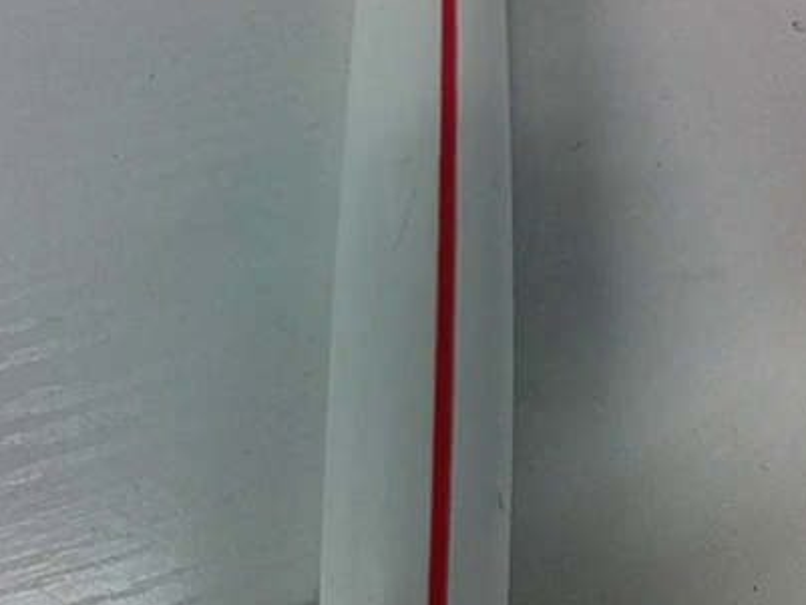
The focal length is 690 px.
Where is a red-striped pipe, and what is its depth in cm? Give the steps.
Location: (423, 340)
Endpoints: (333, 313), (510, 317)
Apparent span = sqrt((510 - 333)^2 + (317 - 313)^2) = 177 px
True span ≈ 2.8 cm
Depth = focal length * true span / apparent span = 690 * 2.8 / 177 = 10.9 cm
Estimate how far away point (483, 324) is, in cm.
10.7
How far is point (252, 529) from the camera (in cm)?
10.1
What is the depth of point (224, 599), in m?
0.098
